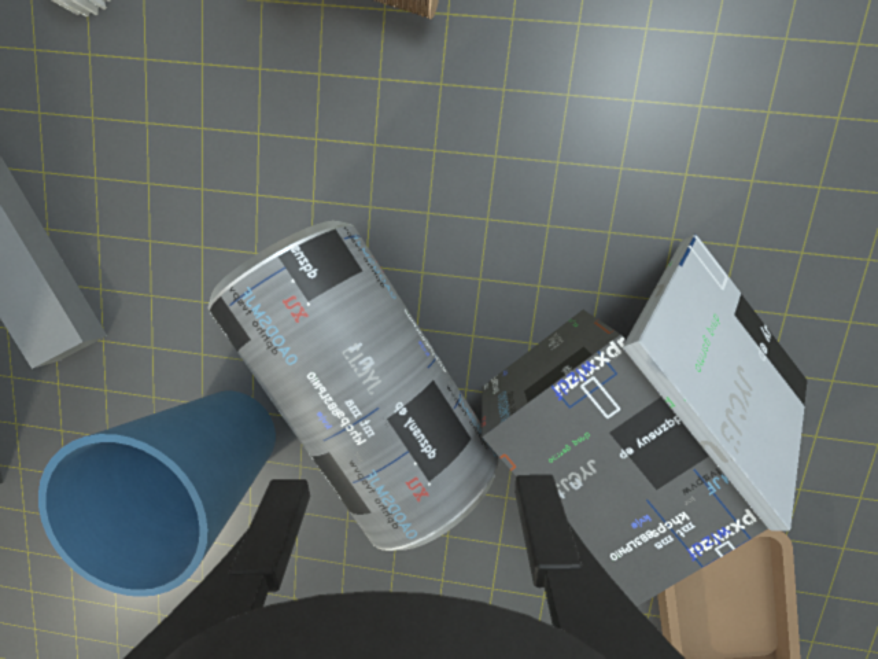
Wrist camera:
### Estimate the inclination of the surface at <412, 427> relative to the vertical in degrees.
57

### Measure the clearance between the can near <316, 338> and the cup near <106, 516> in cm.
3

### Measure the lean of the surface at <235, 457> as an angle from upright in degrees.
8

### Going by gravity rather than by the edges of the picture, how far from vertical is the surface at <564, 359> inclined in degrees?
0

